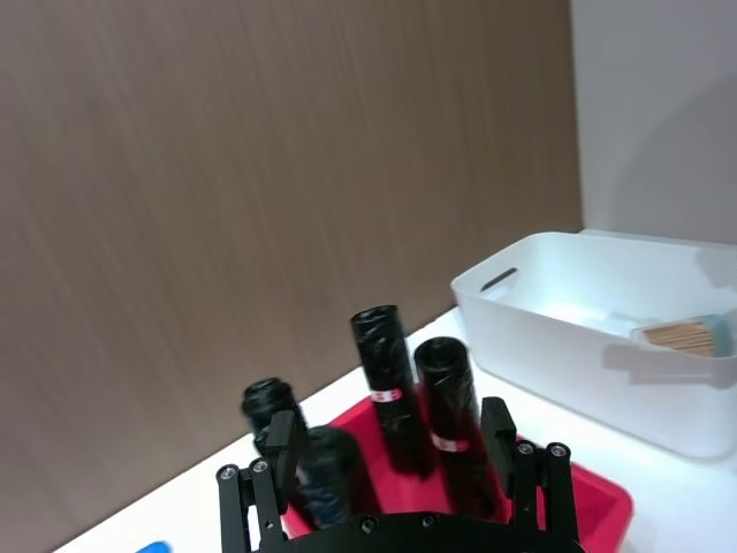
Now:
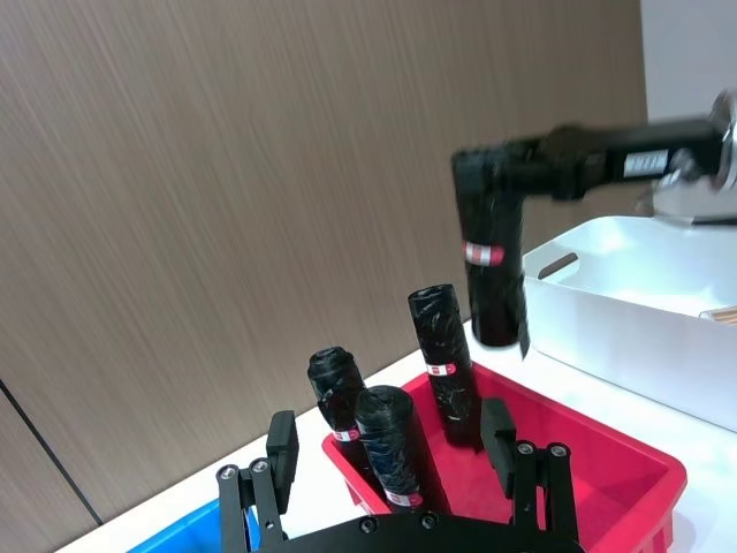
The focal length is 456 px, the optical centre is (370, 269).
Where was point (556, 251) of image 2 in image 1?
[497, 267]
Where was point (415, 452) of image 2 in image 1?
[361, 499]
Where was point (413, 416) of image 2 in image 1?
[360, 460]
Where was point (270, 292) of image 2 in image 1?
[198, 311]
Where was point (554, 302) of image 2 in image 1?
[495, 319]
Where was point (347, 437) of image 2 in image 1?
hidden
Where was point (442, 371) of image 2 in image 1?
[387, 397]
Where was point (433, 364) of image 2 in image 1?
[377, 390]
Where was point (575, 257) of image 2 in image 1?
[513, 270]
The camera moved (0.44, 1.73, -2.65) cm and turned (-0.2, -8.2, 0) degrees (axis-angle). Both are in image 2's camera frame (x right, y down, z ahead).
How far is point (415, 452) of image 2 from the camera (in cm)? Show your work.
In image 1: (361, 499)
Lens distortion: small
Without the rotation = (361, 499) rotated by (0.2, 8.2, 0) degrees = (427, 499)
Disparity in y = 499 - 452 = 47 px
Pixels from centre = 499 - 269 = 230 px
Depth = (focal length * move down - pixels from centre * move ahead) / disparity = (456 * 1.73 - 230 * (-2.65)) / 47 = (788.88 - (-609.5)) / 47 = 1398.38 / 47 = 29.8 cm
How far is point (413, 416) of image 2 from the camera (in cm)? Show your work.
In image 1: (360, 460)
Lens distortion: small
Without the rotation = (360, 460) rotated by (0.2, 8.2, 0) degrees = (426, 459)
Disparity in y = 459 - 416 = 43 px
Pixels from centre = 459 - 269 = 190 px
Depth = (focal length * move down - pixels from centre * move ahead) / disparity = (456 * 1.73 - 190 * (-2.65)) / 43 = (788.88 - (-503.5)) / 43 = 1292.38 / 43 = 30.1 cm
